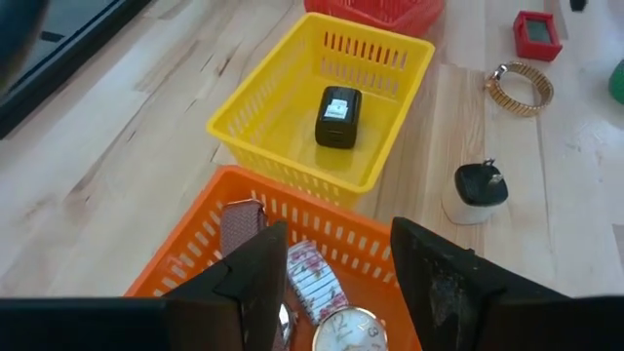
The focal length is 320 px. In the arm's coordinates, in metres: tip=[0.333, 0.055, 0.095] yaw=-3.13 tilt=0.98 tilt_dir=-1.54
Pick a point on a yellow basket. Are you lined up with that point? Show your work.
Yellow basket: pixel (334, 52)
Spot straight below the gripper: (337, 293)
Gap right in the image ≈ 0.006 m
Gap up in the image ≈ 0.209 m
Image right, in the arm's axes = (cos(yaw), sin(yaw)) = (cos(-3.13), sin(-3.13)) = (-1.000, -0.012)
Image up, in the arm's axes = (-sin(yaw), cos(yaw)) = (0.012, -1.000)
Move = gap right · image right + gap up · image up = 0.006 · (-1.000, -0.012) + 0.209 · (0.012, -1.000) = (-0.003, -0.209) m
Target = tip + move = (0.333, 0.055) + (-0.003, -0.209) = (0.330, -0.154) m
Distance to move = √((-0.003)² + (-0.209)²) = 0.209 m
Lined up (within 0.02 m)? 0.209 ≥ 0.02, so no
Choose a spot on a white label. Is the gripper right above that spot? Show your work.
White label: pixel (336, 110)
Spot straight below the gripper: (337, 293)
Gap right in the image ≈ 0.005 m
Gap up in the image ≈ 0.133 m
Image right, in the arm's axes = (cos(yaw), sin(yaw)) = (cos(-3.13), sin(-3.13)) = (-1.000, -0.012)
Image up, in the arm's axes = (-sin(yaw), cos(yaw)) = (0.012, -1.000)
Move = gap right · image right + gap up · image up = 0.005 · (-1.000, -0.012) + 0.133 · (0.012, -1.000) = (-0.003, -0.133) m
Target = tip + move = (0.333, 0.055) + (-0.003, -0.133) = (0.330, -0.078) m
Distance to move = √((-0.003)² + (-0.133)²) = 0.133 m
Lined up (within 0.02 m)? 0.133 ≥ 0.02, so no
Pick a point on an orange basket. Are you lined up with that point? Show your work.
Orange basket: pixel (349, 237)
Spot straight below the gripper: (337, 293)
Gap right in the image ≈ 0.007 m
Gap up in the image ≈ 0.028 m
Image right, in the arm's axes = (cos(yaw), sin(yaw)) = (cos(-3.13), sin(-3.13)) = (-1.000, -0.012)
Image up, in the arm's axes = (-sin(yaw), cos(yaw)) = (0.012, -1.000)
Move = gap right · image right + gap up · image up = 0.007 · (-1.000, -0.012) + 0.028 · (0.012, -1.000) = (-0.007, -0.028) m
Target = tip + move = (0.333, 0.055) + (-0.007, -0.028) = (0.326, 0.027) m
Distance to move = √((-0.007)² + (-0.028)²) = 0.029 m
Lined up (within 0.02 m)? 0.029 ≥ 0.02, so no
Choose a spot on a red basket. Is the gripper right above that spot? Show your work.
Red basket: pixel (406, 18)
Spot straight below the gripper: (337, 293)
Gap right in the image ≈ 0.069 m
Gap up in the image ≈ 0.225 m
Image right, in the arm's axes = (cos(yaw), sin(yaw)) = (cos(-3.13), sin(-3.13)) = (-1.000, -0.012)
Image up, in the arm's axes = (-sin(yaw), cos(yaw)) = (0.012, -1.000)
Move = gap right · image right + gap up · image up = 0.069 · (-1.000, -0.012) + 0.225 · (0.012, -1.000) = (-0.066, -0.226) m
Target = tip + move = (0.333, 0.055) + (-0.066, -0.226) = (0.267, -0.171) m
Distance to move = √((-0.066)² + (-0.226)²) = 0.235 m
Lined up (within 0.02 m)? 0.235 ≥ 0.02, so no
